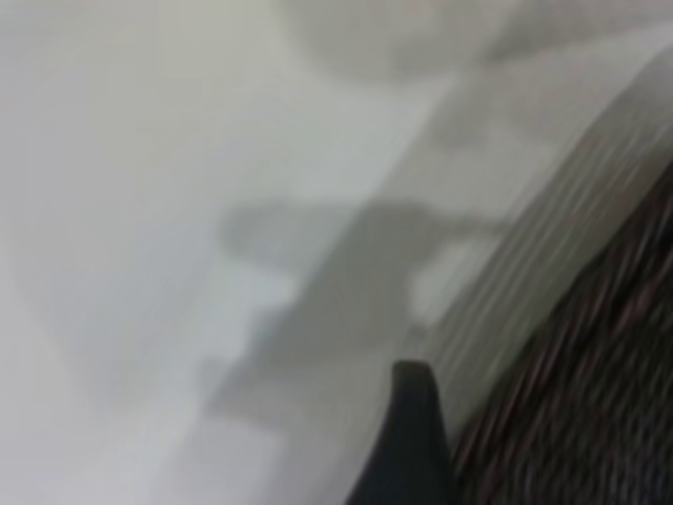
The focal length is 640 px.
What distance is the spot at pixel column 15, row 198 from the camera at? It's 27.8 cm away.
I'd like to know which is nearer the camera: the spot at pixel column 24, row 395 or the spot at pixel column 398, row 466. The spot at pixel column 398, row 466 is nearer.
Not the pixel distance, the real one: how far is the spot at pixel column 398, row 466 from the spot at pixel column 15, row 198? About 24.5 cm apart.
